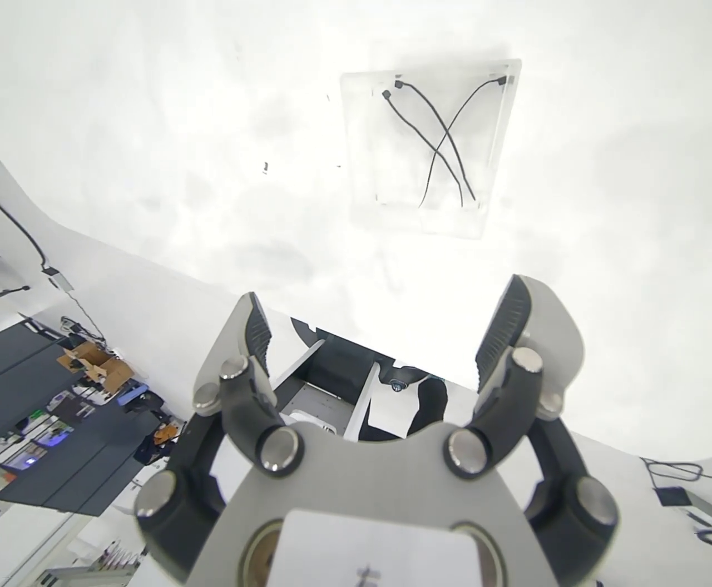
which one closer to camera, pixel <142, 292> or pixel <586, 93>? Pixel <586, 93>
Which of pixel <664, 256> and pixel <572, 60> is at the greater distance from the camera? Pixel <664, 256>
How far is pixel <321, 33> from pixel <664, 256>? 272 millimeters
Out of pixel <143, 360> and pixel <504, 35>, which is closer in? Pixel <504, 35>
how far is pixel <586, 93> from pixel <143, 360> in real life 4295 millimeters
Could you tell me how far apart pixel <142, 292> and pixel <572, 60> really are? 2779 millimeters
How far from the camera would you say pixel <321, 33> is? 159 millimeters
